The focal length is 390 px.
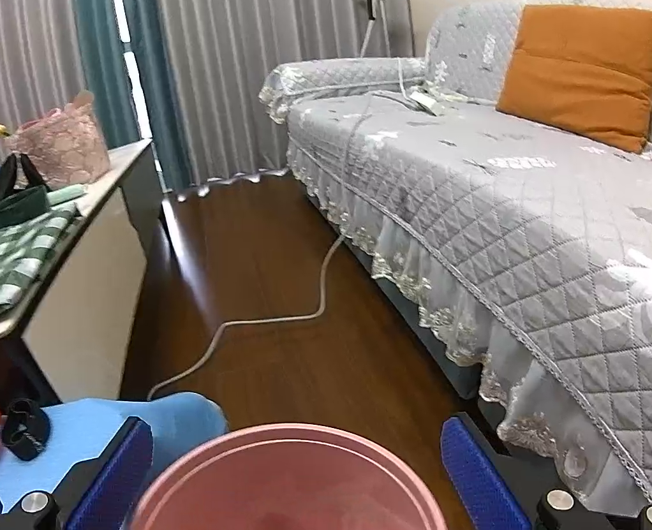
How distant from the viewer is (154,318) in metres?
0.968

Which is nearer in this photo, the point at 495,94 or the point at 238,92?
the point at 495,94

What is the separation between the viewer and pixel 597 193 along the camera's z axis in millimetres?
404

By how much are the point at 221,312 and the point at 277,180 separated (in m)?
1.192

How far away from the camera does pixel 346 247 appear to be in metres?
1.236

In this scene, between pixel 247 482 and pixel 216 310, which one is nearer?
pixel 247 482

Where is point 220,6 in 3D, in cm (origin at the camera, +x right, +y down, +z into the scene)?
(-49.9, -135.9, 164.9)

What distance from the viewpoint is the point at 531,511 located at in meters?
0.063

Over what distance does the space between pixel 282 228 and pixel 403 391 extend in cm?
87.6

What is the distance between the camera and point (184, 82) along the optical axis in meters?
1.780

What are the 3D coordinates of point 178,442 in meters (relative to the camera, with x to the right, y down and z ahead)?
(-0.151, 0.179, 0.351)

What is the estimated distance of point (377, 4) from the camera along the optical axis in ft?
5.524

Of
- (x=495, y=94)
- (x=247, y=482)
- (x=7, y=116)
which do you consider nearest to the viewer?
(x=247, y=482)

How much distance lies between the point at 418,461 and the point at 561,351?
327 millimetres

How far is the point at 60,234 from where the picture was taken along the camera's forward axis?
413 mm

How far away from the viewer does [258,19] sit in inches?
68.51

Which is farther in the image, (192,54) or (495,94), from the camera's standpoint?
(192,54)

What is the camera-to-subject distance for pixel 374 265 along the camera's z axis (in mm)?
763

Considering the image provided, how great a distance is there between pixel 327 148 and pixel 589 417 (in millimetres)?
892

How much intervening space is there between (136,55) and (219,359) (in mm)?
1709

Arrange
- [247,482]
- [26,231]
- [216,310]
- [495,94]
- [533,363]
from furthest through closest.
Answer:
[495,94] > [216,310] > [26,231] > [533,363] > [247,482]

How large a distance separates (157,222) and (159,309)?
31.9 centimetres

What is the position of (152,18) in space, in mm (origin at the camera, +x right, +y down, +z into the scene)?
(-829, -1286, 1559)
